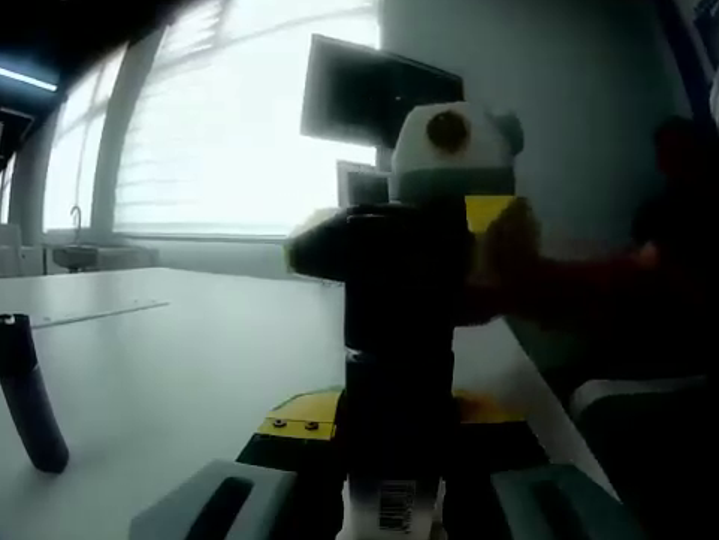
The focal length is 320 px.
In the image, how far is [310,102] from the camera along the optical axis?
86.9 centimetres

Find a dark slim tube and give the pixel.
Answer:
(27, 395)

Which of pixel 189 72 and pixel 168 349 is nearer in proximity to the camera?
pixel 168 349

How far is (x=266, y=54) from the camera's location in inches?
55.24

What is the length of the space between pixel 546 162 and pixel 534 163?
55 millimetres

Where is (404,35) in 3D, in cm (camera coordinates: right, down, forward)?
(19.5, -111.6, 120.2)

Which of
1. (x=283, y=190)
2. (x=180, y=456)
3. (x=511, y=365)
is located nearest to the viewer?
(x=180, y=456)

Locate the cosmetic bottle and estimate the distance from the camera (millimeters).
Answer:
(398,358), 87 millimeters

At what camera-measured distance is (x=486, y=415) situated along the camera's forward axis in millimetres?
87

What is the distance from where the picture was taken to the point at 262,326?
0.443 meters

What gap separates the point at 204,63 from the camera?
60.23 inches

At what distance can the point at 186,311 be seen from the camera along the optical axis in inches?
19.09

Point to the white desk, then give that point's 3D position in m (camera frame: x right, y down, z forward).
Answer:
(177,373), at (-0.173, 0.098, 0.253)

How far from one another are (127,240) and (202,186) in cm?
80.1

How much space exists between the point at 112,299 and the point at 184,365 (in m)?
0.394

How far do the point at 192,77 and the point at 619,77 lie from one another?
7.997 feet

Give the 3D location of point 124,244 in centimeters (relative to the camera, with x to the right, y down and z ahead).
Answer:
(-159.1, -14.9, 171.1)

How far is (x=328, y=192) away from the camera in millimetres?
1339

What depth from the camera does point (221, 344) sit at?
35.0cm

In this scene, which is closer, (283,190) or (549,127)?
(549,127)
